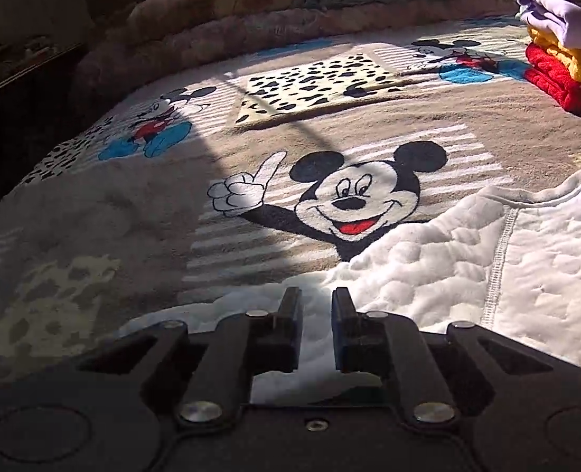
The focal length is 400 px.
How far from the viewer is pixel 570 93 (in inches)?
15.14

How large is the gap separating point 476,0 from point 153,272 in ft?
4.108

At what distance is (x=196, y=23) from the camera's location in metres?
1.123

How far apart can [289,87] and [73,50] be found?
4.040 feet

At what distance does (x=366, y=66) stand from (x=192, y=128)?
0.363 meters

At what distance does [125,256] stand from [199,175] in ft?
0.504

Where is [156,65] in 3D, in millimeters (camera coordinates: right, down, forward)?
(-432, -528, 1113)

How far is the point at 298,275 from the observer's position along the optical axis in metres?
0.289

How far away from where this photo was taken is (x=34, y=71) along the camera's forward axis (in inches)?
45.92

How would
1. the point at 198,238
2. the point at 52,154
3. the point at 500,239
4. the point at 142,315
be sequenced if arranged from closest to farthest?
the point at 500,239 → the point at 142,315 → the point at 198,238 → the point at 52,154

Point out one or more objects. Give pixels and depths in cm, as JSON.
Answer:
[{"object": "quilted white sweatshirt", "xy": [580, 267], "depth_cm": 20.9}]

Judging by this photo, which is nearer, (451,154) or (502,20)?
(451,154)

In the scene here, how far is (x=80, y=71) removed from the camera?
1.202m

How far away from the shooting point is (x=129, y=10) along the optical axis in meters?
1.340

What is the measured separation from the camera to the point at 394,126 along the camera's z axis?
1.508 ft

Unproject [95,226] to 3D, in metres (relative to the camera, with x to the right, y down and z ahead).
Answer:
(-0.237, -0.008, 0.437)

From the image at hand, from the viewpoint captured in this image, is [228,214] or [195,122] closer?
[228,214]

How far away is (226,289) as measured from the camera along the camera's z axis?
0.299 metres
